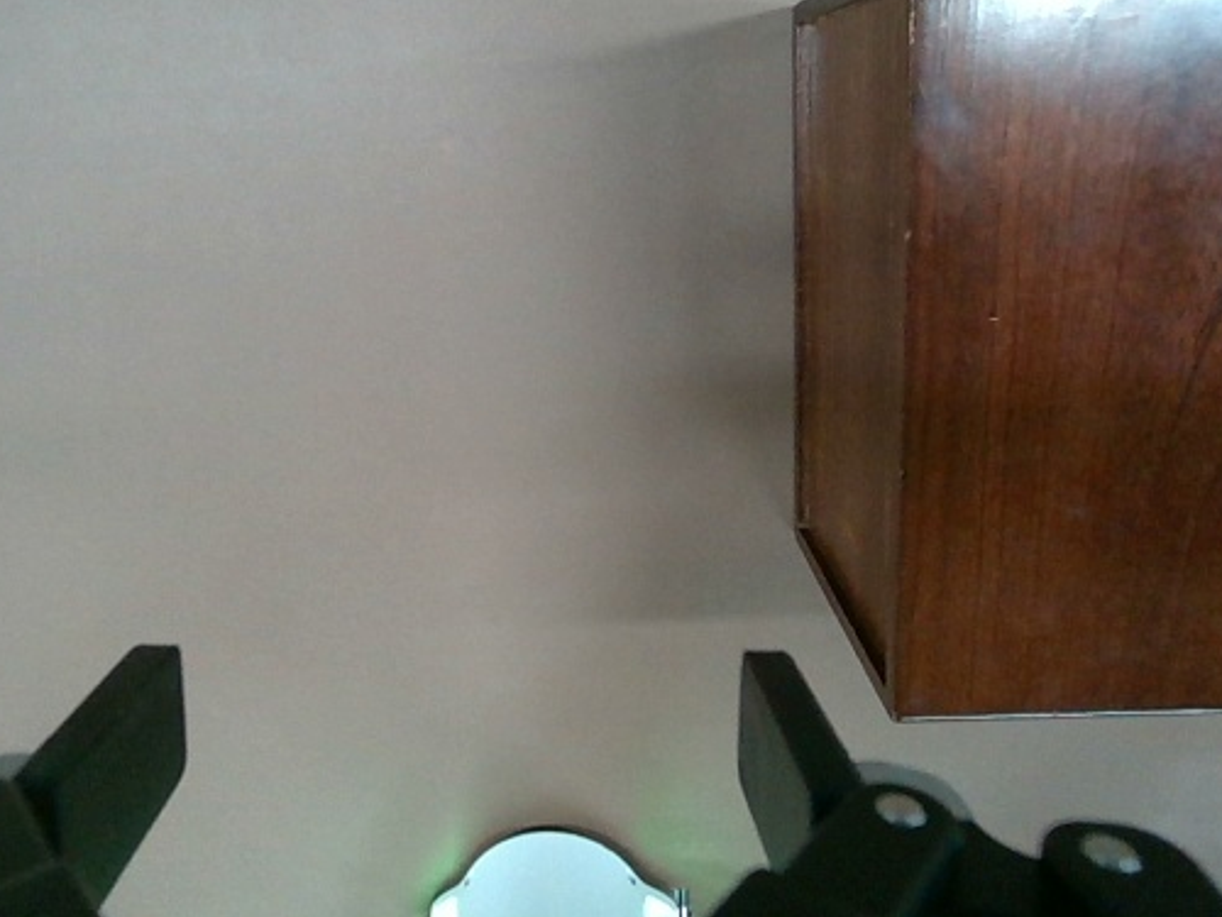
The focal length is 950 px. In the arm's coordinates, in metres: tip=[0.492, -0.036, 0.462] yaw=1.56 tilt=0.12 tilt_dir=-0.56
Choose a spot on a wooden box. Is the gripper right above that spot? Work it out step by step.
Wooden box: at (1047, 125)
Spot straight below the gripper: (551, 300)
Offset right in the image ≈ 0.209 m
Offset up in the image ≈ 0.101 m
Image right, in the arm's axes = (cos(yaw), sin(yaw)) = (cos(1.56), sin(1.56)) = (0.011, 1.000)
Image up, in the arm's axes = (-sin(yaw), cos(yaw)) = (-1.000, 0.011)
Move = offset right × image right + offset up × image up = 0.209 × (0.011, 1.000) + 0.101 × (-1.000, 0.011) = (-0.099, 0.210) m
New position = tip + move = (0.492, -0.036) + (-0.099, 0.210) = (0.393, 0.174) m
Distance to move = √((-0.099)² + 0.210²) = 0.232 m
Lined up (within 0.02 m)? 0.232 ≥ 0.02, so no
